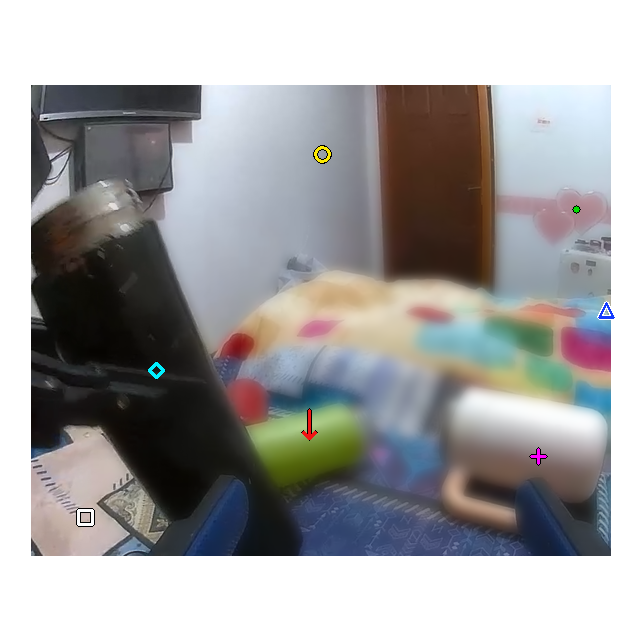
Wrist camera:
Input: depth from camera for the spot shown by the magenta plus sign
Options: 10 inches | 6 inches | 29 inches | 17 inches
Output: 10 inches
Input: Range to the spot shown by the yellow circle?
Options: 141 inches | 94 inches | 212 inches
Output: 94 inches
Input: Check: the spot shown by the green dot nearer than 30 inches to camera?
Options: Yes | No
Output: No
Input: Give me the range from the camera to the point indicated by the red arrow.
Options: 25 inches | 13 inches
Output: 13 inches
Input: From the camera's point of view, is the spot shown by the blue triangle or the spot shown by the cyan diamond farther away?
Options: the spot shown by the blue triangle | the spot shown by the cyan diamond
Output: the spot shown by the blue triangle
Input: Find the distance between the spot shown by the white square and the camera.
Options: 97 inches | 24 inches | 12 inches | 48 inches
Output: 12 inches
